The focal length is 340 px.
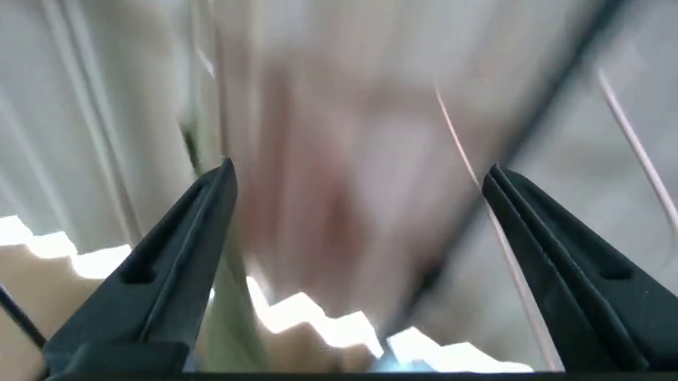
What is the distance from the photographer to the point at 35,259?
3.195ft

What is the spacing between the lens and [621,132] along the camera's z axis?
1.713 ft

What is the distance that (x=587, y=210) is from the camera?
64.9cm

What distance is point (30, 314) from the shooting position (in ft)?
2.944

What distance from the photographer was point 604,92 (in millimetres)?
475

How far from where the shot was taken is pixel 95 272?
0.996 metres

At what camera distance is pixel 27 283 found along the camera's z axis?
3.072ft
